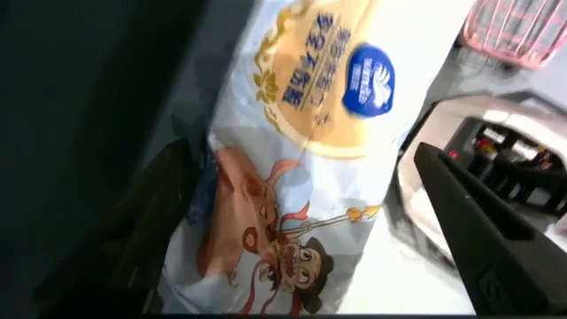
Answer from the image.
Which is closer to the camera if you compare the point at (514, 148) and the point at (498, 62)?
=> point at (514, 148)
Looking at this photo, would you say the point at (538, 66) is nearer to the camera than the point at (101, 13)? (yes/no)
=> no
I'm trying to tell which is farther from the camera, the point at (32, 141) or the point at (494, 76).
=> point at (494, 76)
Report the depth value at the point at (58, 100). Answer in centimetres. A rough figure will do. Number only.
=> 23
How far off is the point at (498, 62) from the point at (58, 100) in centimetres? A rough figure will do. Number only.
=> 118
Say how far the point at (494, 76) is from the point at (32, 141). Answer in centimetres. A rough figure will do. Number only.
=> 117
